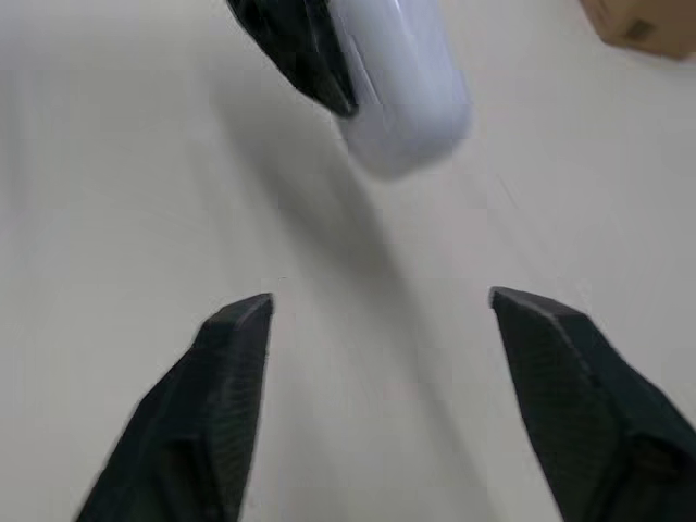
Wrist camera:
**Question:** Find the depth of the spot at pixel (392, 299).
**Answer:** From the lens, the spot at pixel (392, 299) is about 0.220 meters away.

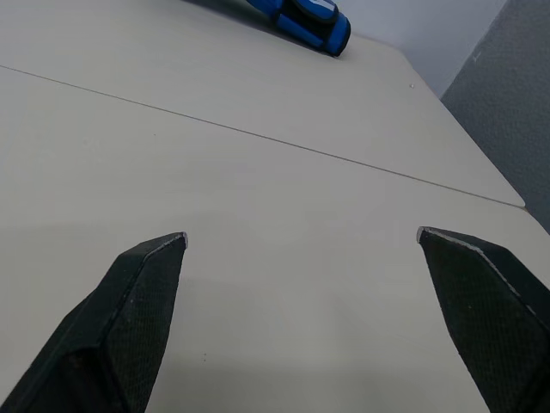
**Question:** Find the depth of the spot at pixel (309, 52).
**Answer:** From the lens, the spot at pixel (309, 52) is about 0.437 meters away.

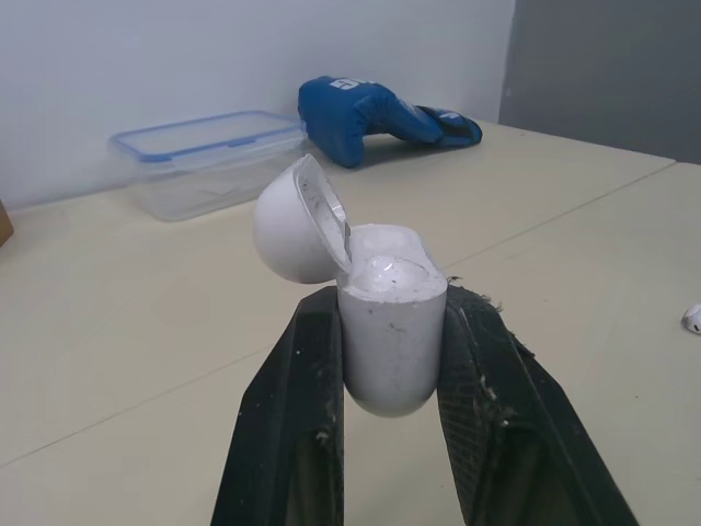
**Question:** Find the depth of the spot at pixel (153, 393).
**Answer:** From the lens, the spot at pixel (153, 393) is about 0.247 meters away.

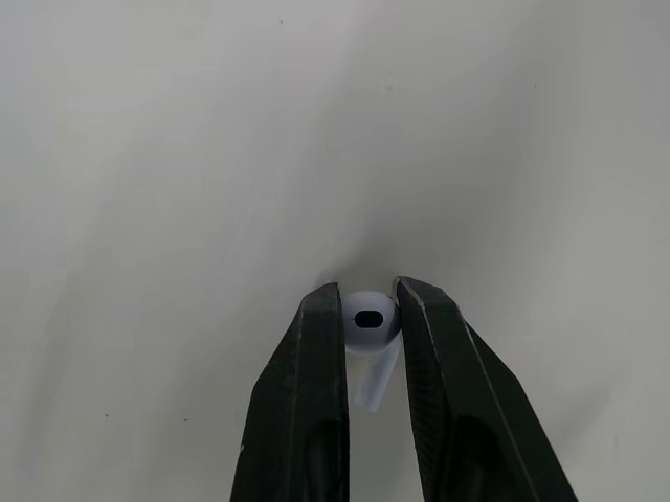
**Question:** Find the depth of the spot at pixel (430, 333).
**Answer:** From the lens, the spot at pixel (430, 333) is about 0.072 meters away.

